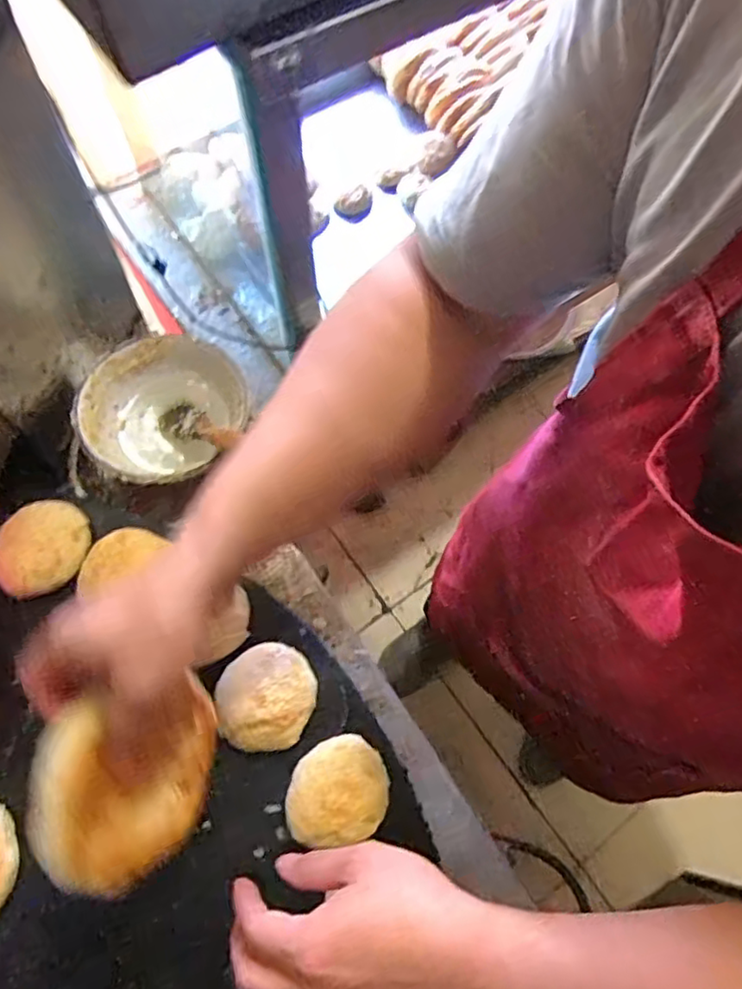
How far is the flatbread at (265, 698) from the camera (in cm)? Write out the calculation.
Edges: (265, 642), (265, 753)
True size ≈ 8.4 cm
Apparent size = 753 - 642 = 111 px
Focal length ≈ 620 px
Depth = focal length × true size / apparent size = 620 × 8.4 / 111 = 46.9 cm
